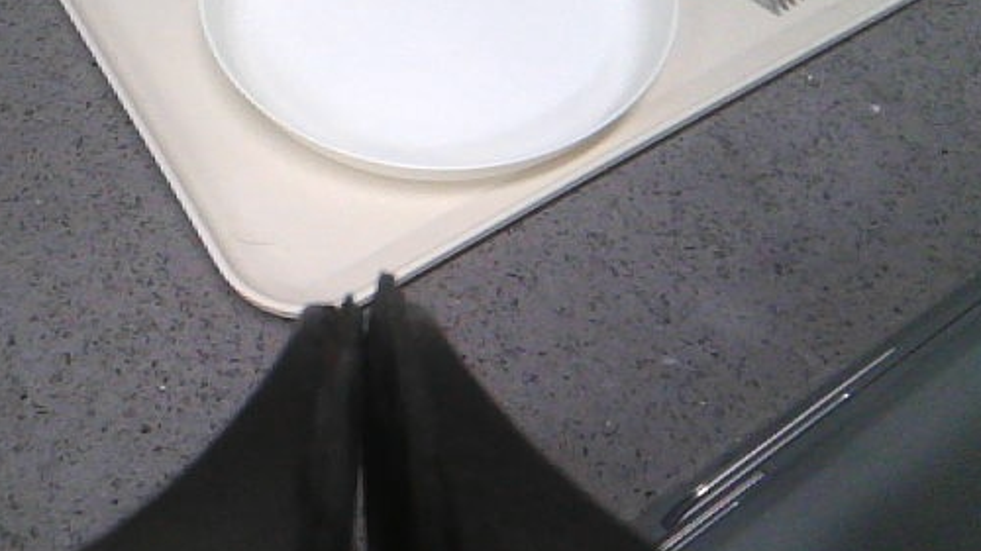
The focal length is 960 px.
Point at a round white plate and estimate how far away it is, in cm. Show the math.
Location: (440, 2)
Edges: (201, 3), (675, 3)
Span in pixels = 675 - 201 = 474 px
True span ≈ 18.1 cm
Depth = focal length * true span / span in pixels = 960 * 18.1 / 474 = 36.7 cm
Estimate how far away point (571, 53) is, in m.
0.37
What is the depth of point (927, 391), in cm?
29.5
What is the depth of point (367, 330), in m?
0.12
